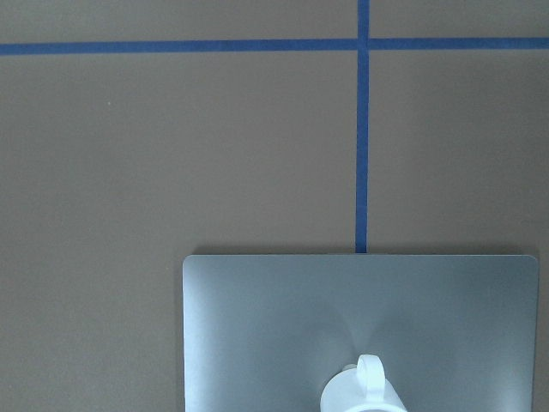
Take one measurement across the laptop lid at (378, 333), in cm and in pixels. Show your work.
True size ≈ 30.4 cm
Edges: (184, 333), (534, 333)
Size in the image = 534 − 184 = 350 px
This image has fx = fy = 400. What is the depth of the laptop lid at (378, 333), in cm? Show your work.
Distance from the camera = focal length × true size / size in the image = 400 × 30.4 / 350 = 34.7 cm
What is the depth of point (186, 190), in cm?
35.1
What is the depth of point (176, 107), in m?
0.347
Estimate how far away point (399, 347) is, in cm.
34.6
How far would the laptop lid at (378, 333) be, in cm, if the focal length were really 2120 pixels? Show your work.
Distance from the camera = focal length × true size / size in the image = 2120 × 30.4 / 350 = 184.1 cm
